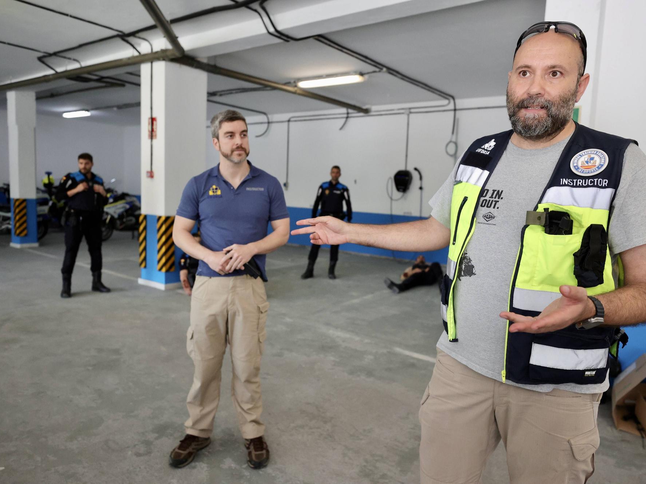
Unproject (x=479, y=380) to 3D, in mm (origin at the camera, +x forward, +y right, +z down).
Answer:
(1215, 416, 369)

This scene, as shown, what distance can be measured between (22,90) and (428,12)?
7826mm

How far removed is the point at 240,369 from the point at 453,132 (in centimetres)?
762

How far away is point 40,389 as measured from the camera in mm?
3015

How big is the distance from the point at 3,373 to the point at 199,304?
6.59 feet

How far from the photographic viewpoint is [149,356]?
3.65m

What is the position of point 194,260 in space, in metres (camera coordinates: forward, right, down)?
(3.11, -0.86, 0.12)

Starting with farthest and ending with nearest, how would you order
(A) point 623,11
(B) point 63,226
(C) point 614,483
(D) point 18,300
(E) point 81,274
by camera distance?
(B) point 63,226
(E) point 81,274
(D) point 18,300
(A) point 623,11
(C) point 614,483

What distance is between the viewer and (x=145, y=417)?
2692 mm

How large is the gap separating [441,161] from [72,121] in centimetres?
1091

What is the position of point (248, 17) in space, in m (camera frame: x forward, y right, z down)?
(4.96, -0.80, -2.41)

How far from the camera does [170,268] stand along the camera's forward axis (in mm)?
5994

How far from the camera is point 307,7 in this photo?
455 centimetres

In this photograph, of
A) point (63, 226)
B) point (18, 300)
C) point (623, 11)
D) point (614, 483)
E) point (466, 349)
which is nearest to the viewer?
point (466, 349)

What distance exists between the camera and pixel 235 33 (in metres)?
5.18

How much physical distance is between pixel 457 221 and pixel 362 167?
9.03 meters

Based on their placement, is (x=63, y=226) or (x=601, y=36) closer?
(x=601, y=36)

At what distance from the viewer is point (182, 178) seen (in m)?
5.99

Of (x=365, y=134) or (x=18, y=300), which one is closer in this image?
(x=18, y=300)

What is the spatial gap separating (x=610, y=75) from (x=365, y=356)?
2.68m

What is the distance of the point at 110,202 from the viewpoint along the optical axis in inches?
433

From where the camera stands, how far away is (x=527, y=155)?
1.20 meters

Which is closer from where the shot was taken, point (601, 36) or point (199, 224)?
point (199, 224)
